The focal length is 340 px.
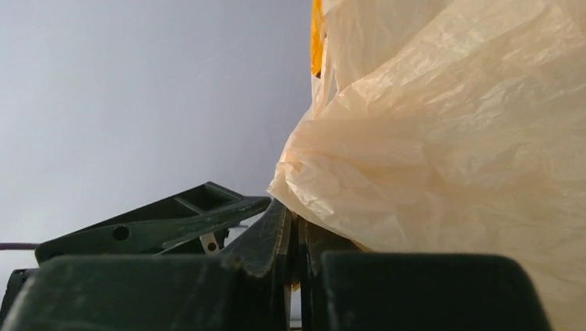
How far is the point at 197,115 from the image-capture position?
722 millimetres

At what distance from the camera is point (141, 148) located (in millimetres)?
713

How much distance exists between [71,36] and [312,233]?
2.566ft

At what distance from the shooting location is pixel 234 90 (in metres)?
0.73

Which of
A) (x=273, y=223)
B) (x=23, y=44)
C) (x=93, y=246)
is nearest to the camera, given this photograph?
(x=273, y=223)

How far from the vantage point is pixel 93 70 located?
27.02 inches

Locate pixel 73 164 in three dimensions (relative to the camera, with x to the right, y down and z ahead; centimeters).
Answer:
(-45.0, -0.2, 69.8)

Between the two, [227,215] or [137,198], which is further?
[137,198]

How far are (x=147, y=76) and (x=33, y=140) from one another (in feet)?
0.85

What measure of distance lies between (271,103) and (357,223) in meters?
0.66

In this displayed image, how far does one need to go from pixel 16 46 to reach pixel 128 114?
0.786ft

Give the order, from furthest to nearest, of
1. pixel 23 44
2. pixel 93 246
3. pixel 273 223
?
1. pixel 23 44
2. pixel 93 246
3. pixel 273 223

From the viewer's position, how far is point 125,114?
0.70 m

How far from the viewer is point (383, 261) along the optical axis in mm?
34

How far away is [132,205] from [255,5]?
0.50 m

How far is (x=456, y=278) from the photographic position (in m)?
0.03

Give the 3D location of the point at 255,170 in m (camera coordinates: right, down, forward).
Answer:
(-0.083, 0.012, 0.751)

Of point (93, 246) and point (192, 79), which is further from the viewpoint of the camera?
point (192, 79)

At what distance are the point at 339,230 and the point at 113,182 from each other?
0.72m

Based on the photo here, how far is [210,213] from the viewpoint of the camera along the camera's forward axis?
18.5cm

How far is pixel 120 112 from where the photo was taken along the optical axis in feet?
2.30

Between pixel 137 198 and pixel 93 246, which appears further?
pixel 137 198

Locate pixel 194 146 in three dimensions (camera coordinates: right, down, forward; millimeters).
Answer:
(-211, -40, 727)
